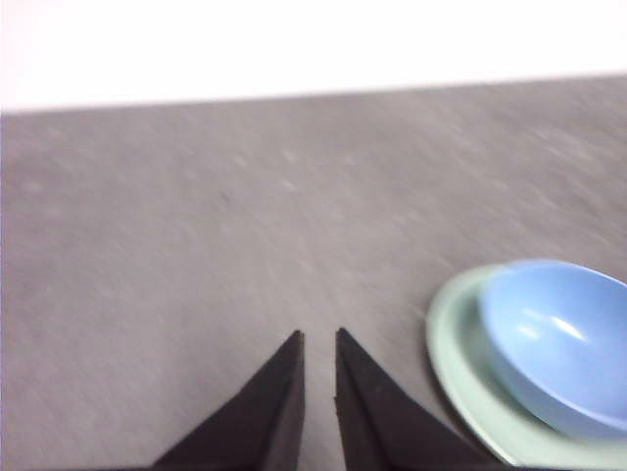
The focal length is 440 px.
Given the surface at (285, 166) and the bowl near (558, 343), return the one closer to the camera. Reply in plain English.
When the surface at (285, 166) and the bowl near (558, 343) are compared by distance to the camera, the closer is the bowl near (558, 343).
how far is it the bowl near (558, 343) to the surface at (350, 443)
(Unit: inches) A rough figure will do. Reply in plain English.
distance from the bowl near (558, 343) to the surface at (350, 443) is roughly 12 inches
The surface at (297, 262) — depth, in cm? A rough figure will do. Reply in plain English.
Relative to the camera, the surface at (297, 262) sits at a depth of 43 centimeters.
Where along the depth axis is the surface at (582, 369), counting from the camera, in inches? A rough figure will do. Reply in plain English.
The camera sees the surface at (582, 369) at a depth of 13 inches.
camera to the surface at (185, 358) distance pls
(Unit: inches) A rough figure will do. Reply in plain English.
From the lens, the surface at (185, 358) is about 13 inches away.
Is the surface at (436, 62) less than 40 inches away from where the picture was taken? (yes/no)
yes
